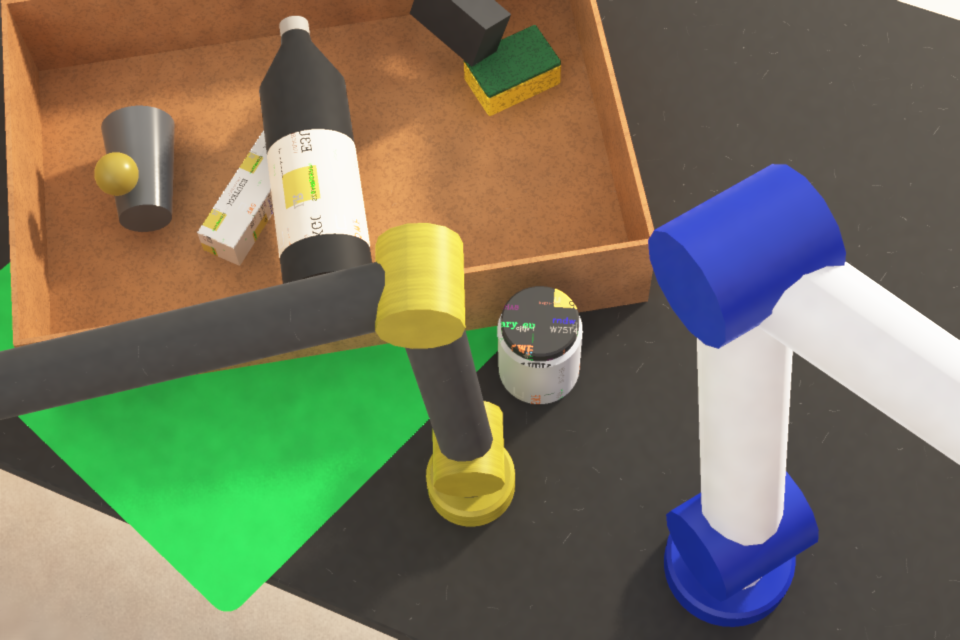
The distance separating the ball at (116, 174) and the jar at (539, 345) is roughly 0.5 metres.
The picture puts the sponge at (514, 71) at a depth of 1.6 metres.
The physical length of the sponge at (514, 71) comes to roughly 0.1 metres.
